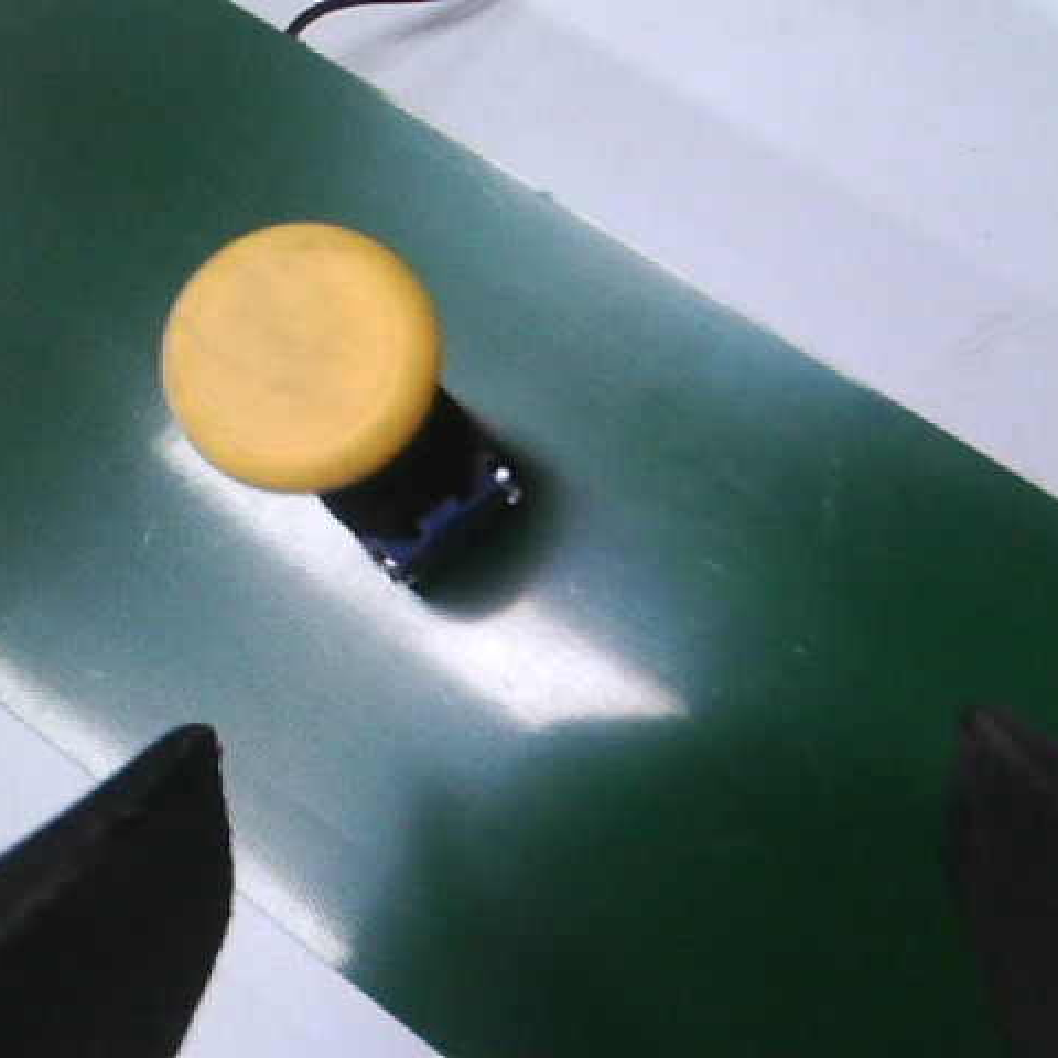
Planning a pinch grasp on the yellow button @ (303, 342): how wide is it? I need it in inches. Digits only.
1.3
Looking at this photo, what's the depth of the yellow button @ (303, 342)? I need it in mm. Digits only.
135
